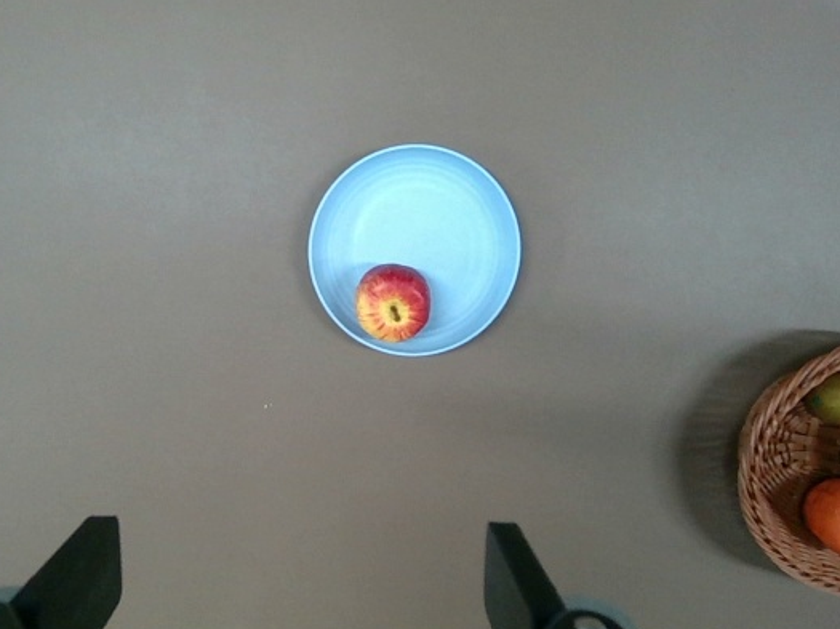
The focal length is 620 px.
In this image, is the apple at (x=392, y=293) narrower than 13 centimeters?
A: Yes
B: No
A: Yes
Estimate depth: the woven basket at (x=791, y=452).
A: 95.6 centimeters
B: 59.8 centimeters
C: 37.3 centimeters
B: 59.8 centimeters
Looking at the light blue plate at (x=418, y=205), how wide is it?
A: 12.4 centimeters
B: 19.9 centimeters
B: 19.9 centimeters
